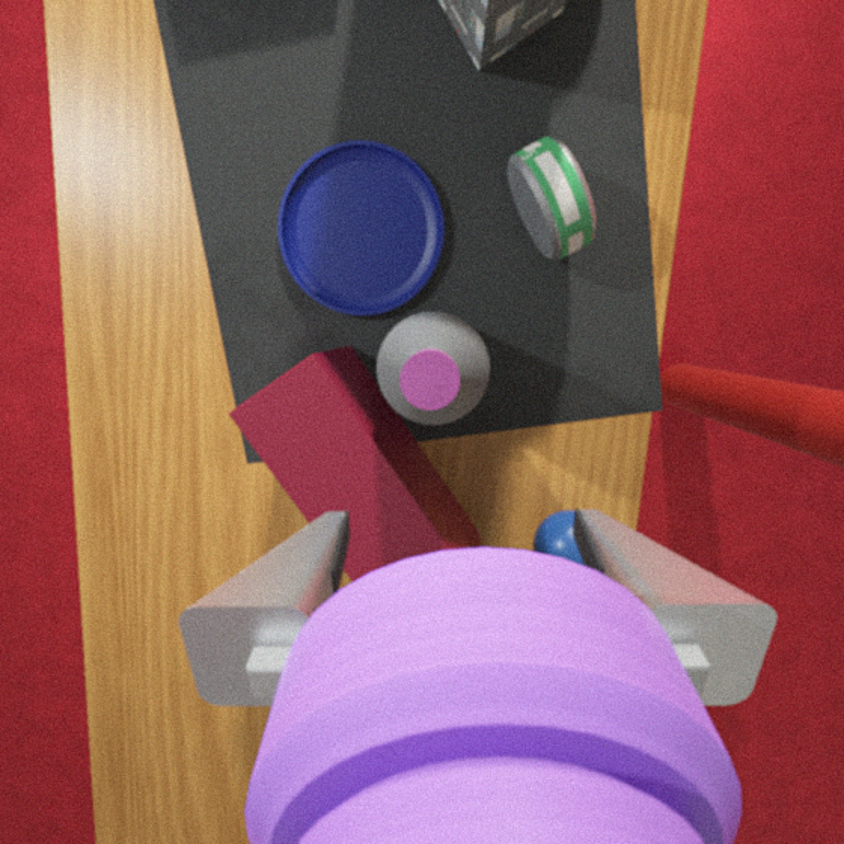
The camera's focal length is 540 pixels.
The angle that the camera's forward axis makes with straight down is 11 degrees.
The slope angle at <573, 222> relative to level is 35 degrees.
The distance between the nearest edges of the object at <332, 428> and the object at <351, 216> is 0.027 m.
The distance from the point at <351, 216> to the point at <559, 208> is 0.179 m.
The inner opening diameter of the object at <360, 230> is 0.134 m.
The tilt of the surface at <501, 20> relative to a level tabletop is 90 degrees.
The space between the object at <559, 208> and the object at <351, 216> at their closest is 0.058 m.
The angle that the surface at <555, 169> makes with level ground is 18 degrees.
